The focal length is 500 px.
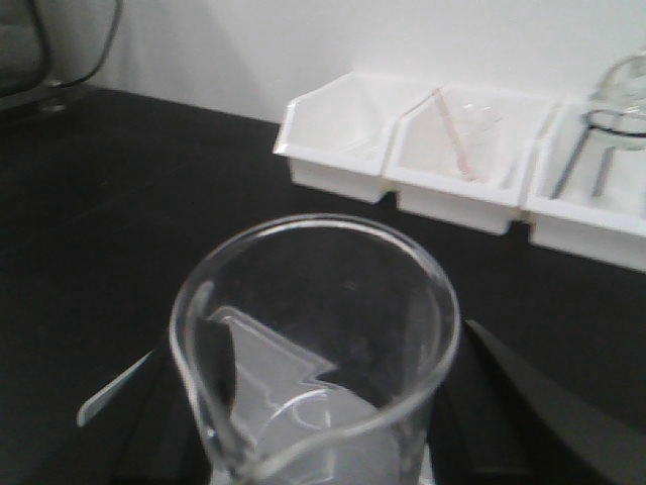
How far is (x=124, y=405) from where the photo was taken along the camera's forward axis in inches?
3.30

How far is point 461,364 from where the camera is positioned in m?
0.10

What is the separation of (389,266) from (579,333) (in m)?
0.40

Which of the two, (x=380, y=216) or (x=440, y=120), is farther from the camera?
(x=440, y=120)

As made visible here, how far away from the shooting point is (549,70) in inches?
26.72

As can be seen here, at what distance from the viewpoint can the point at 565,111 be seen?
65.1 cm

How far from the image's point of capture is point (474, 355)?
0.10 metres

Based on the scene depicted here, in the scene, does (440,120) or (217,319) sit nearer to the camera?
(217,319)

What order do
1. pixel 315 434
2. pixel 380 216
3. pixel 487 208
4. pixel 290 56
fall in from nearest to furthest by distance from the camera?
1. pixel 315 434
2. pixel 487 208
3. pixel 380 216
4. pixel 290 56

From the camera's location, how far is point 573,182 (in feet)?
2.15

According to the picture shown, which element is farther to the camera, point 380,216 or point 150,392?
point 380,216

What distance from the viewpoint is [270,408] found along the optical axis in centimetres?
11.3

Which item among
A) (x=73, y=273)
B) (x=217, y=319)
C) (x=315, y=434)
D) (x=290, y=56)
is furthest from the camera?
(x=290, y=56)

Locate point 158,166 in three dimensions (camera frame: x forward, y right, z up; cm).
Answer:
(76.8, -24.9, 9.2)

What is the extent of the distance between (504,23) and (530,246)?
31.6cm

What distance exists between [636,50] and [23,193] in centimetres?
81.3

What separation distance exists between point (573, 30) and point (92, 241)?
0.65 m

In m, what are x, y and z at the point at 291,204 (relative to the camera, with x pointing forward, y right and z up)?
(0.652, -0.040, 0.028)

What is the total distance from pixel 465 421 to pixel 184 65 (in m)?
1.03

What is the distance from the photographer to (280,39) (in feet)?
2.85

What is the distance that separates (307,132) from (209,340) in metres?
0.62

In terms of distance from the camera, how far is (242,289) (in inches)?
4.62

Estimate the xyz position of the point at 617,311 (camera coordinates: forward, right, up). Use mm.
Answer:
(472, 276, -80)
